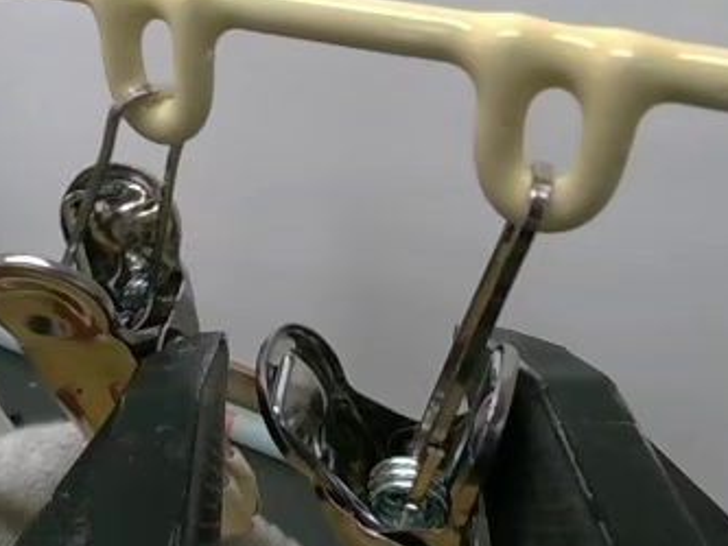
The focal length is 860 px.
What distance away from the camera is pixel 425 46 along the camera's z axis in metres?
0.093

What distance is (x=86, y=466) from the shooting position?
0.238 ft

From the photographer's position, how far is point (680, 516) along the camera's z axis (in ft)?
0.228

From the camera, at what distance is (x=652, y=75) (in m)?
0.085

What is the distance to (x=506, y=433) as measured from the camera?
89 millimetres

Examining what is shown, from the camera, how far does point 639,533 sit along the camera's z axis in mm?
68

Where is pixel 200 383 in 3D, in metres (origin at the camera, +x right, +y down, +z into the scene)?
(-0.016, 0.011, 0.082)

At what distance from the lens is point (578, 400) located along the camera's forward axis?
0.080 meters

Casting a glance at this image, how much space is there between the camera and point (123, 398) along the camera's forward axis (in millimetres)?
80

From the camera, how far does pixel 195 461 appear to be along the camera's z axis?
7.2 cm

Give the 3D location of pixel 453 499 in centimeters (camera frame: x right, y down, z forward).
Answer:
(1.0, 2.5, 9.7)
